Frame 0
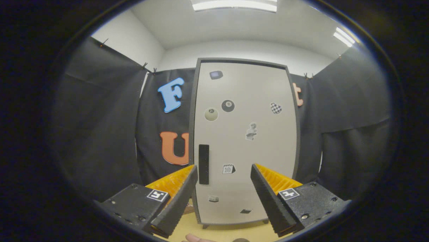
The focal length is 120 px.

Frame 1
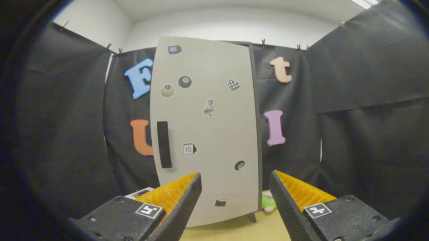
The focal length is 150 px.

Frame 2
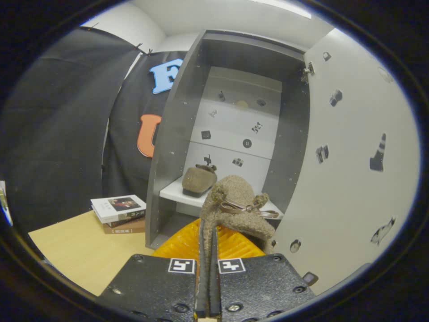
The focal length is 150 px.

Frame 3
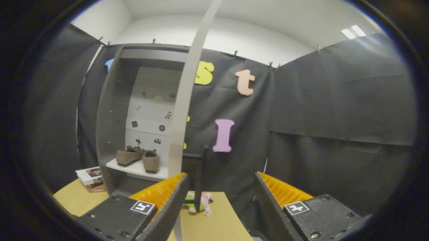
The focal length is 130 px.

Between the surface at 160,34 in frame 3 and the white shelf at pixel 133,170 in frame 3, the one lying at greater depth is the surface at 160,34 in frame 3.
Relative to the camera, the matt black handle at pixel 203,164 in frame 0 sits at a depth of 30.3 centimetres.
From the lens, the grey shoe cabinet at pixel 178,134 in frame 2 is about 41.4 centimetres away.
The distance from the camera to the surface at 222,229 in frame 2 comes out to 11.9 centimetres.
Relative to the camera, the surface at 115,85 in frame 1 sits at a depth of 102.9 centimetres.
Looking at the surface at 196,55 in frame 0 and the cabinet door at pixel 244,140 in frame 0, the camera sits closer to the cabinet door at pixel 244,140 in frame 0.
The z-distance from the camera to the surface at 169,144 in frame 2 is 36.3 centimetres.
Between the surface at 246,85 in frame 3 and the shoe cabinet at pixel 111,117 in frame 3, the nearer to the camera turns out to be the shoe cabinet at pixel 111,117 in frame 3.
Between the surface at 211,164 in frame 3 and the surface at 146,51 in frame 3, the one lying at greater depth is the surface at 211,164 in frame 3.
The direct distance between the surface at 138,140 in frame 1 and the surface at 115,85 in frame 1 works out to 58.5 centimetres.
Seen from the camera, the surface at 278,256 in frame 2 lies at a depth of 6.5 centimetres.
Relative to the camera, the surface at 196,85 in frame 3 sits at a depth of 97.5 centimetres.
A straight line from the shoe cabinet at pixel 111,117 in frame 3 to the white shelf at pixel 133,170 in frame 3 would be 30.0 centimetres long.
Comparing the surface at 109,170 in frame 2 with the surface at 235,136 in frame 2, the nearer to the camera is the surface at 235,136 in frame 2.
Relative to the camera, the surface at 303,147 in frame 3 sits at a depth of 67.9 centimetres.
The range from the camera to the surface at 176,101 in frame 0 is 98.3 centimetres.
